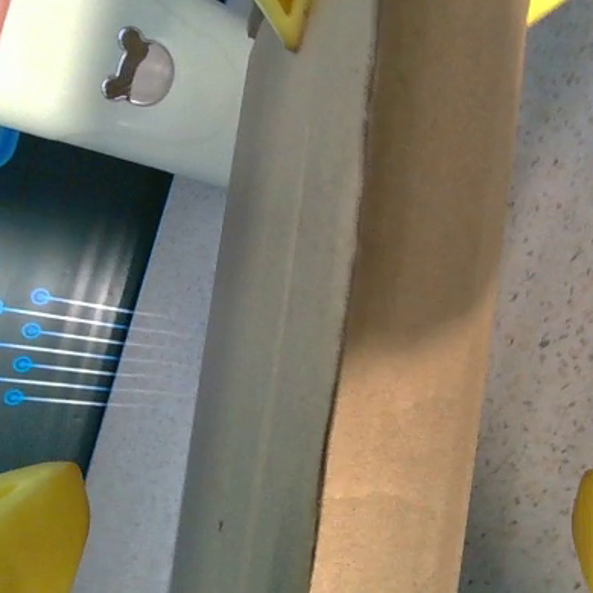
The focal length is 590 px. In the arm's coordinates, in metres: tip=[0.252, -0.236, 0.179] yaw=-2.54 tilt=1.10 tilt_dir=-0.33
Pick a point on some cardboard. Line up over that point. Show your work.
Cardboard: pixel (326, 496)
Where the gripper would land: (429, 497)
Offset right in the image: about -0.009 m
Offset up in the image: about 0.000 m
Image right, in the arm's axes = (cos(yaw), sin(yaw)) = (cos(-2.54), sin(-2.54)) = (-0.824, -0.566)
Image up, in the arm's axes = (-sin(yaw), cos(yaw)) = (0.566, -0.824)
Move = offset right * image right + offset up * image up = -0.009 * (-0.824, -0.566) + 0.000 * (0.566, -0.824) = (0.007, 0.005) m
New position = tip + move = (0.252, -0.236) + (0.007, 0.005) = (0.259, -0.231) m
Length of the move = sqrt(0.007^2 + 0.005^2) = 0.009 m
Lined up before moving (within 0.02 m)? 0.009 < 0.02, so yes
